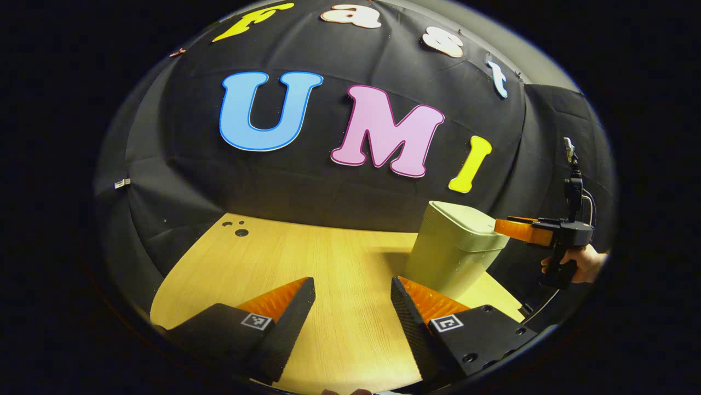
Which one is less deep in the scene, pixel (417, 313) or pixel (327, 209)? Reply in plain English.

Pixel (417, 313) is in front.

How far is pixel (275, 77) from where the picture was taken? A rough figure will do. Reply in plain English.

0.35 m, roughly.

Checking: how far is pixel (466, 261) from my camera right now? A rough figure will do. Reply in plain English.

The camera is 0.30 m from pixel (466, 261).

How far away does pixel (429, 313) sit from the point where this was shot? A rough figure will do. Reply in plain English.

0.08 m or so.

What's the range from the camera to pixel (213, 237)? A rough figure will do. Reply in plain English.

Maybe 0.47 m.

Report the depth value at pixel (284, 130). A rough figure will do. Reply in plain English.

It's roughly 0.45 m from the lens.

